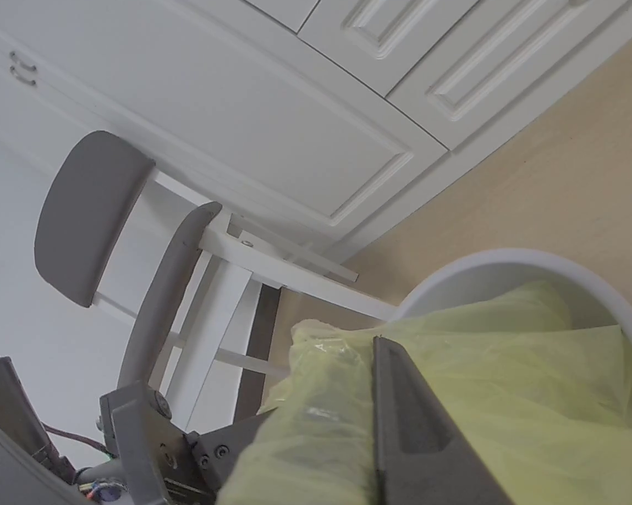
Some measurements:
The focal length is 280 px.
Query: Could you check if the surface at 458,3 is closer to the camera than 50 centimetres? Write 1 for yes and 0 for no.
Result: 1
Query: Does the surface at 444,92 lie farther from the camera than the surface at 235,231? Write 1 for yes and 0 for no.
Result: 0
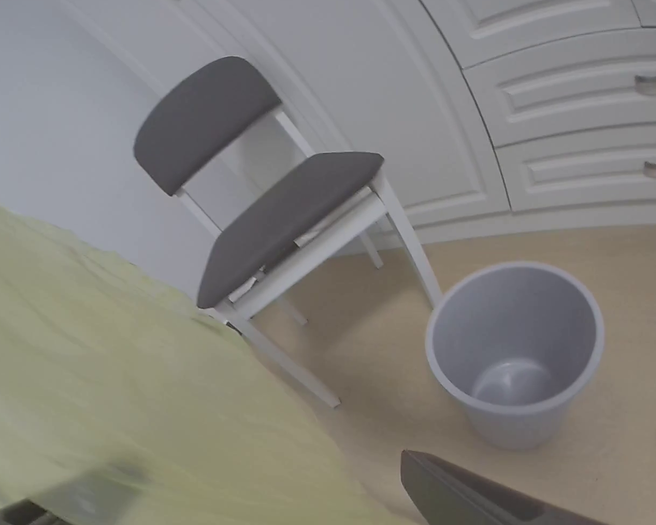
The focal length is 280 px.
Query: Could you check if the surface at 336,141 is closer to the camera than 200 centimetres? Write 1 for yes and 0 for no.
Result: 1
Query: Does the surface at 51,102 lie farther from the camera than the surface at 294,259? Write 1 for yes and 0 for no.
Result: 1
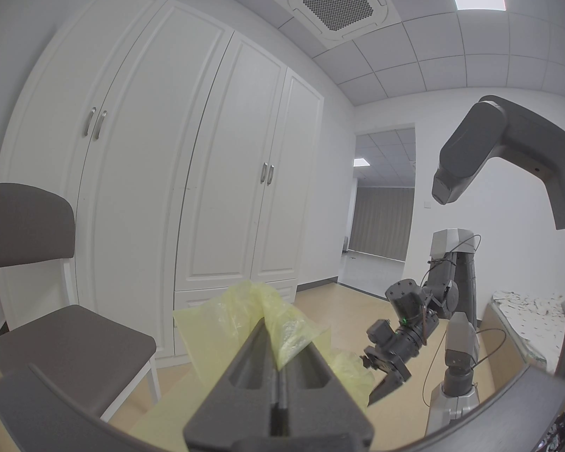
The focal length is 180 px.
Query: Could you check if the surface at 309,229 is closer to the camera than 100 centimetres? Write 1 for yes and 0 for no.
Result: 0
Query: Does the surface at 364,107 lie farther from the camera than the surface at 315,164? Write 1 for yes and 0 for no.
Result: 1
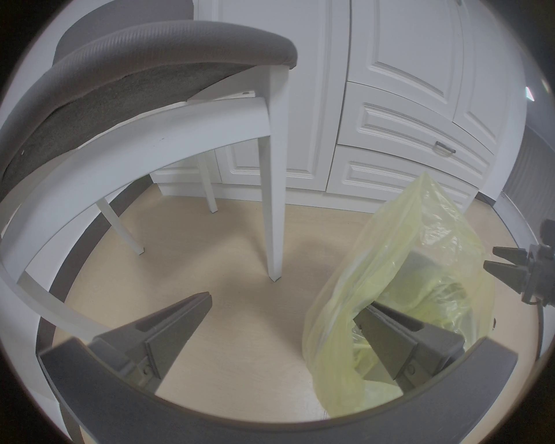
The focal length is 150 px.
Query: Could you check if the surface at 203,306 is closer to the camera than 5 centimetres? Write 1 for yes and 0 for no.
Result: 0
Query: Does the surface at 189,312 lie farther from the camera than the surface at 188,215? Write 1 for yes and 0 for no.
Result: 0
